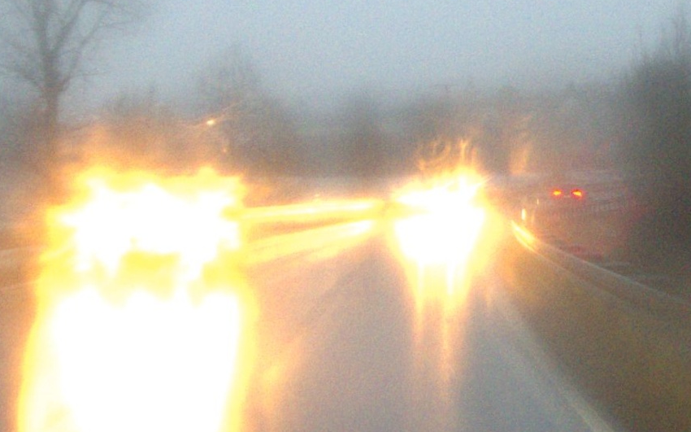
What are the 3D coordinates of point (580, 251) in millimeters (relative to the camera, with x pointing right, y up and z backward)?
(3135, -449, -17471)

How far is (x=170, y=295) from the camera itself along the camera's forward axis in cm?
1933

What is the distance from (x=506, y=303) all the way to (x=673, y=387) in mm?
7206

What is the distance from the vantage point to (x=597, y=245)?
50.5 feet

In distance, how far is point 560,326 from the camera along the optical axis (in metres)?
14.6

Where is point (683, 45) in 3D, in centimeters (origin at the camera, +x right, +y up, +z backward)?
(989, 475, -3815)

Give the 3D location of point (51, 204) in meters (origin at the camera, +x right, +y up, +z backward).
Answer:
(-14.68, 0.54, -65.84)

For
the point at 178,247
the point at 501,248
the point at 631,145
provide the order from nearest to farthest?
the point at 178,247 → the point at 501,248 → the point at 631,145

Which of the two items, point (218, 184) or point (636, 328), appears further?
point (218, 184)

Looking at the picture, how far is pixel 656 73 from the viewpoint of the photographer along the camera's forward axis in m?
38.1

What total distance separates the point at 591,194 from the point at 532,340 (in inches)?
2435

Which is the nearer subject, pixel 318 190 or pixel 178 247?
pixel 178 247

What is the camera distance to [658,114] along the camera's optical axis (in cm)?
3946

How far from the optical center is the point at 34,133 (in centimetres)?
6453

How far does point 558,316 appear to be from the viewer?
50.5ft

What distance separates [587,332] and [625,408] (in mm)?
4392

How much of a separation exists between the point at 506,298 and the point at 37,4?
51318mm

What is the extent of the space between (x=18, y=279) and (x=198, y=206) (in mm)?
3219

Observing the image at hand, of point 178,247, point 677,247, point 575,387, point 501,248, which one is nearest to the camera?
point 575,387

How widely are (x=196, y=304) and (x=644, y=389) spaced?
1022 centimetres

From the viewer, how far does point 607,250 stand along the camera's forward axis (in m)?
15.4

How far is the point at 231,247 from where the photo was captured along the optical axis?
20.3 meters
